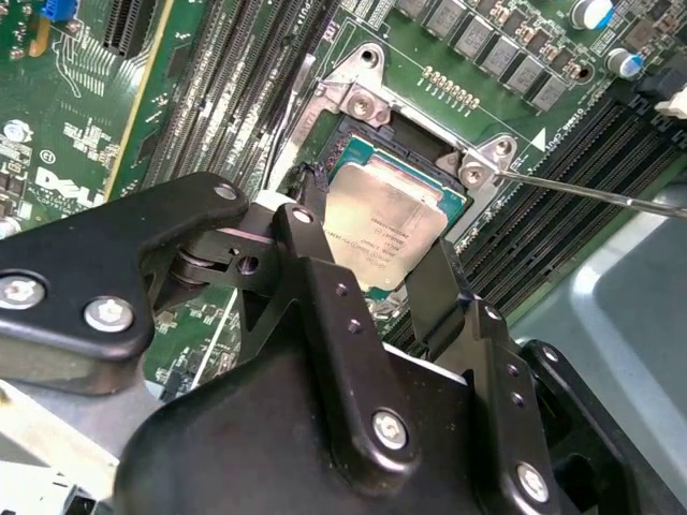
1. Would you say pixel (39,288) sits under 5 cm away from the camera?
no
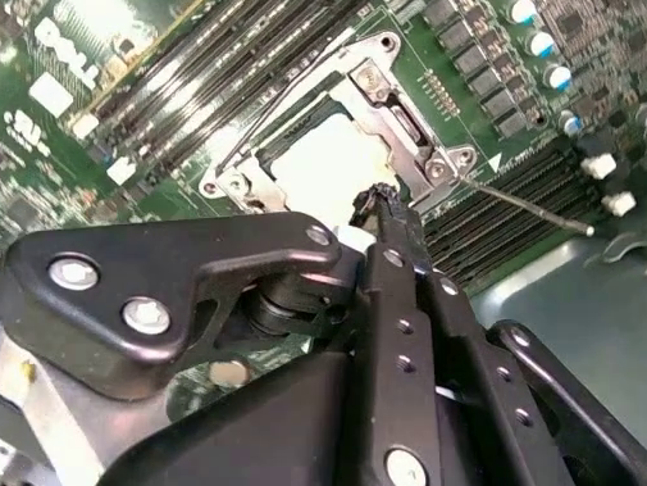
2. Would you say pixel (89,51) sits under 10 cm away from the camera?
no
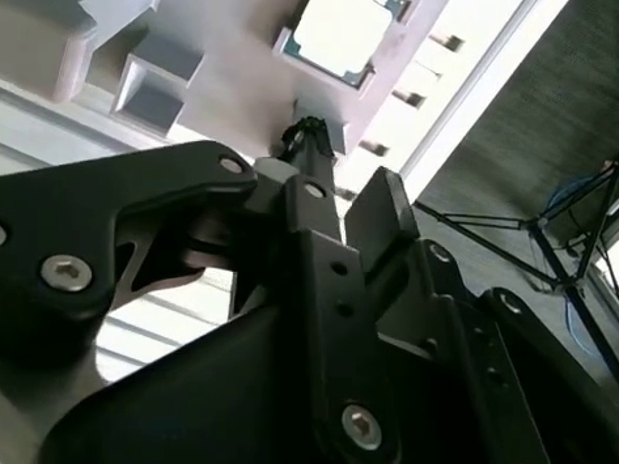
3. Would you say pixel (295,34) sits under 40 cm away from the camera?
yes
